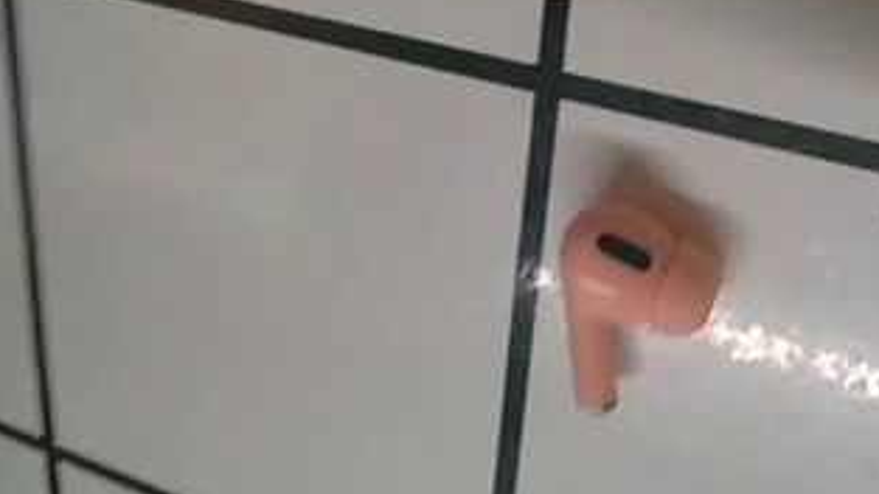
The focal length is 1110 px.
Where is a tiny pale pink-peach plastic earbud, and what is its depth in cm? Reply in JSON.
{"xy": [630, 270], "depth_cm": 14.3}
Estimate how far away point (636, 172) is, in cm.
15.1
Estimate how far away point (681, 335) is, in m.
0.15
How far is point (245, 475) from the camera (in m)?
0.20
